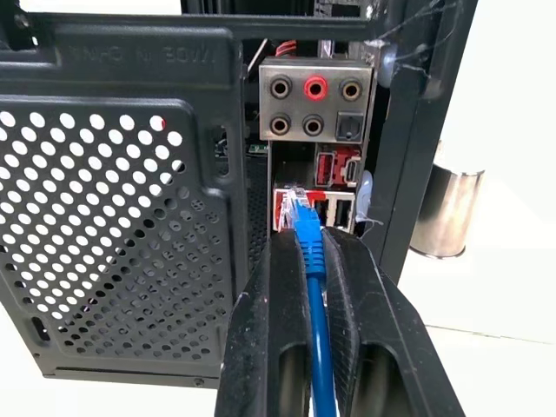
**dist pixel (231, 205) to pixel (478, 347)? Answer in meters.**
around 0.199 meters

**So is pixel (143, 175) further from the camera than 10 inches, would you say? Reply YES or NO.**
NO

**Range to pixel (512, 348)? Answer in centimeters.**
around 22.3 centimeters

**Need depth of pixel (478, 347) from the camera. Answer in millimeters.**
around 224 millimeters

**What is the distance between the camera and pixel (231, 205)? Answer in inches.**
around 5.3 inches

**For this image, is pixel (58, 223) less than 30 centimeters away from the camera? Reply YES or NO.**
YES

